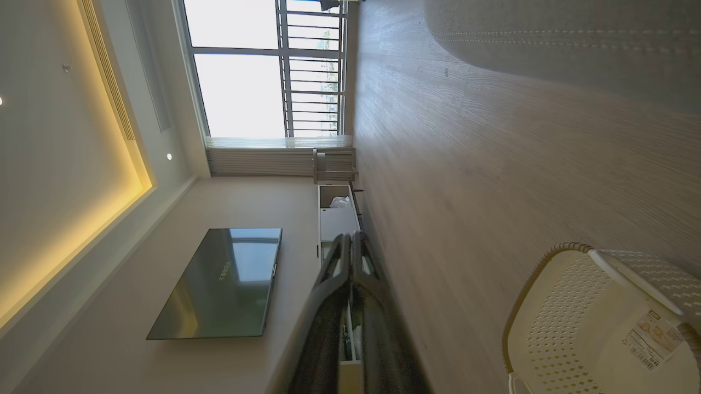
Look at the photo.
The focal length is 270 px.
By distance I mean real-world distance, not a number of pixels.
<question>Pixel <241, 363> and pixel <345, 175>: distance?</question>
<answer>My estimate is 2.27 m.</answer>
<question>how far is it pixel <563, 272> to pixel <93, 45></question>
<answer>Somewhere around 3.44 m.</answer>
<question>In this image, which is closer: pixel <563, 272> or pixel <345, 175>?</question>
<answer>Should be pixel <563, 272>.</answer>
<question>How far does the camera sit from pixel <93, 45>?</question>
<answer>Pixel <93, 45> sits about 2.24 m away.</answer>
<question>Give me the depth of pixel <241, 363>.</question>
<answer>Maybe 1.60 m.</answer>
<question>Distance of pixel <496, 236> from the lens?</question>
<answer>Looks like 0.76 m.</answer>
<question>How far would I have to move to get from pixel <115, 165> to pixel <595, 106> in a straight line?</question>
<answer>Around 3.50 m.</answer>
